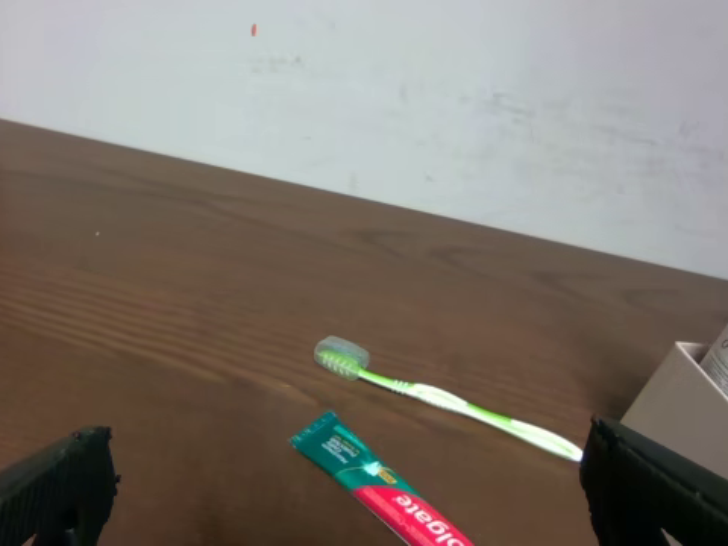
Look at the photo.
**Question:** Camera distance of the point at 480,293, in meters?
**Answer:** 0.486 m.

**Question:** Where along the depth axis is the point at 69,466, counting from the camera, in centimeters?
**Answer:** 7.8 cm.

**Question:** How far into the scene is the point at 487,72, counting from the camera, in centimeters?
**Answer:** 53.9 cm.

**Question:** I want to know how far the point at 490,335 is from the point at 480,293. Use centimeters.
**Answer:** 6.6 cm.

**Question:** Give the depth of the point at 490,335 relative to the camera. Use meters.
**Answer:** 0.430 m.

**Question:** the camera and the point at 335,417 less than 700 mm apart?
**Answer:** Yes.

